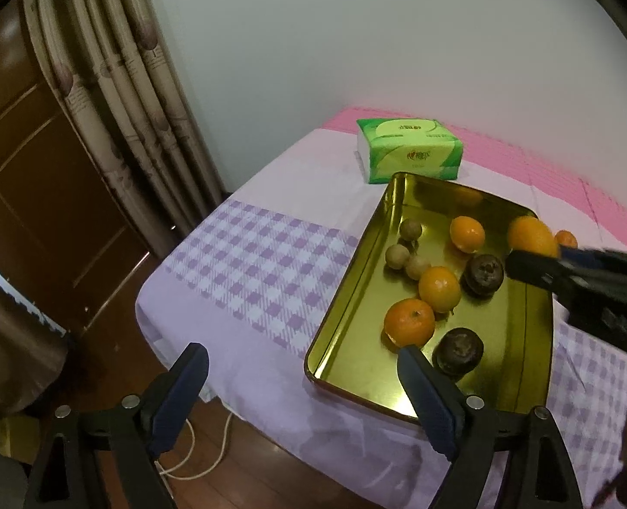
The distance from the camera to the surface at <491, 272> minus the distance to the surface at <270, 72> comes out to -38.5 cm.
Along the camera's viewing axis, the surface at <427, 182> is 27.3 cm out.
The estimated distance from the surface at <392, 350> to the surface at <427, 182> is 18.7 cm.
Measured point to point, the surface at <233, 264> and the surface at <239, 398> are 14.5 cm apart.
